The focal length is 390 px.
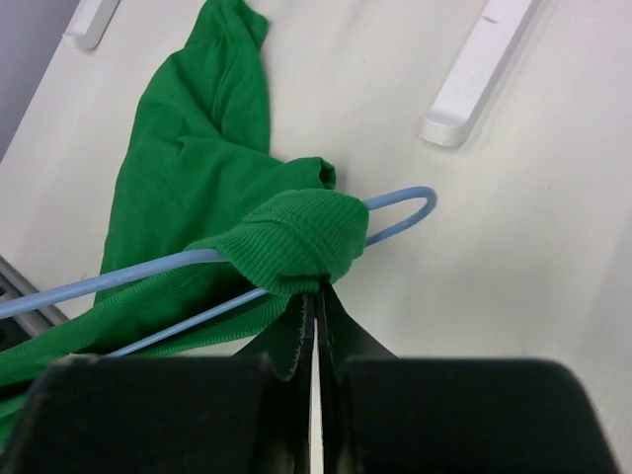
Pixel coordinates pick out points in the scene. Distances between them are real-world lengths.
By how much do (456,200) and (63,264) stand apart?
435 mm

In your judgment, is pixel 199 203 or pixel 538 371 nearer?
pixel 538 371

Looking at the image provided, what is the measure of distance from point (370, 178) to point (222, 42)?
0.749 feet

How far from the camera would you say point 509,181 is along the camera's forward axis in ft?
0.856

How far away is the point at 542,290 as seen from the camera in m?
0.238

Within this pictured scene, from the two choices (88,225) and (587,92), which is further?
(88,225)

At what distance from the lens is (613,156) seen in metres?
0.238

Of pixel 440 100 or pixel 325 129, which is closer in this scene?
pixel 440 100

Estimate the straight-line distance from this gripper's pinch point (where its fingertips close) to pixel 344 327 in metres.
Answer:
0.051

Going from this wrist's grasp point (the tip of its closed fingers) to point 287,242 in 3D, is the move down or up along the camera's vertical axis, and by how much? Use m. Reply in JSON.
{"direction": "up", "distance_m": 0.019}

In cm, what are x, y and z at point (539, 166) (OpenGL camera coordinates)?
(14.6, 5.0, -25.5)

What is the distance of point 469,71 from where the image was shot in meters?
0.270

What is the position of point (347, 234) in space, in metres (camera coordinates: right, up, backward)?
(0.010, 0.003, -0.148)

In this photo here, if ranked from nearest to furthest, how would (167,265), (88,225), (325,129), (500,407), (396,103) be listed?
(500,407)
(167,265)
(396,103)
(325,129)
(88,225)

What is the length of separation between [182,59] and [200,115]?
0.259 feet

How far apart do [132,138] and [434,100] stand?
1.050 feet

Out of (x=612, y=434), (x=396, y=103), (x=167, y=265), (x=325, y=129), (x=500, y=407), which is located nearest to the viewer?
(x=500, y=407)

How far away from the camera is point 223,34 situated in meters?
0.399

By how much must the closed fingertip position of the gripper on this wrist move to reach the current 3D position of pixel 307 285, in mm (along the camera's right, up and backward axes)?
(-3, 4, 13)

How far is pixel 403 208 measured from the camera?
11.32 inches

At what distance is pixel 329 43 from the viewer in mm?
351

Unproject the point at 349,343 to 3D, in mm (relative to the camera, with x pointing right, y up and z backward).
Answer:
(7, -23, -88)

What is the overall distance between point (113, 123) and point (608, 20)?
48.9cm

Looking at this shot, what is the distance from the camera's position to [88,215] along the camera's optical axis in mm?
446

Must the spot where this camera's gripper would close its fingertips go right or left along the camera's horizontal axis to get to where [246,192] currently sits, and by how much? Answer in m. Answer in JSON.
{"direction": "left", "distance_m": 0.061}

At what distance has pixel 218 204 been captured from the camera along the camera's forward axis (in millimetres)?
351

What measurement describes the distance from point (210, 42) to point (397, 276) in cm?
31.6
